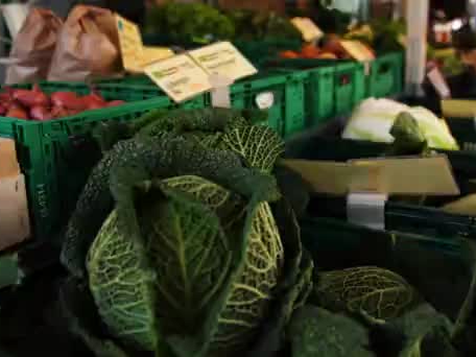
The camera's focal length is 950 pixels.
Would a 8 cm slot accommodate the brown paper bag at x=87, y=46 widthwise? No.
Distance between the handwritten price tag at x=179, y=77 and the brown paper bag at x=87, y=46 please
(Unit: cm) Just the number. 57
